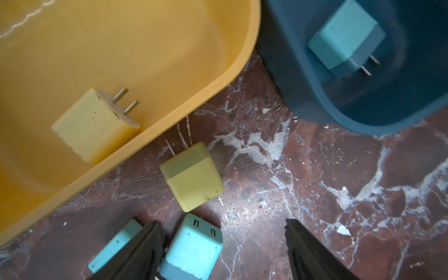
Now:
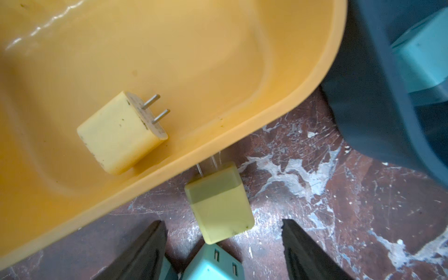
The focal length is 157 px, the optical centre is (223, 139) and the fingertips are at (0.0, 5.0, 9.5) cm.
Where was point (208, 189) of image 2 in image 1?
[180, 164]
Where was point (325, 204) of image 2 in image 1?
[283, 166]
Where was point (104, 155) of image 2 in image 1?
[81, 146]
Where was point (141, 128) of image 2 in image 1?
[113, 118]
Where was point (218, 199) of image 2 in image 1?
[190, 171]
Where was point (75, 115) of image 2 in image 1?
[46, 116]
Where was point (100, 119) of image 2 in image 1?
[73, 114]
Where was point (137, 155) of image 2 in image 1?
[113, 143]
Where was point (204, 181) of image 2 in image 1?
[176, 158]
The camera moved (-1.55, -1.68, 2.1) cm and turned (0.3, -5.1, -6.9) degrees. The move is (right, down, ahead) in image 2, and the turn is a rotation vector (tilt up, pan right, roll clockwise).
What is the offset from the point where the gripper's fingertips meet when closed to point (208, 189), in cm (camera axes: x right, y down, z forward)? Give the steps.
Match in image 1: (180, 164)
Lens distortion: small
With the camera's turn undone = (180, 164) rotated by (-0.3, 5.1, 6.9) degrees = (192, 160)
Disparity in y = 160 − 189 = -29 px
Pixels from centre = 160 − 139 = 21 px
Depth = (focal length × move down − pixels from centre × move ahead) / disparity = (157 × (-1.68) − 21 × 2.1) / (-29) = (-263.76 − 44.1) / (-29) = -307.86 / (-29) = 10.6 cm
Right of the camera ≈ -1.0 cm
Down from the camera ≈ 3.2 cm
From the fingertips = (right, down, depth) − fingertips = (-1.0, 3.2, 10.6) − (0.0, 5.0, 9.5) = (-1.0, -1.8, 1.1) cm
Between the fingers? no
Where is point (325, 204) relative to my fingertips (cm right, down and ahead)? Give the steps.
Match in image 1: (283, 166)
Lens distortion: small
With the camera's turn undone = (283, 166) rotated by (-0.3, 5.1, 6.9) degrees = (296, 176)
Disparity in x = 296 − 325 = -29 px
Pixels from centre = 296 − 223 = 73 px
Depth = (focal length × move right − pixels from centre × move ahead) / disparity = (157 × (-1.55) − 73 × 2.1) / (-29) = (-243.35 − 153.3) / (-29) = -396.65 / (-29) = 13.7 cm
Right of the camera ≈ 8.9 cm
Down from the camera ≈ 5.3 cm
From the fingertips = (right, down, depth) − fingertips = (8.9, 5.3, 13.7) − (0.0, 5.0, 9.5) = (8.9, 0.3, 4.2) cm
Between the fingers? no
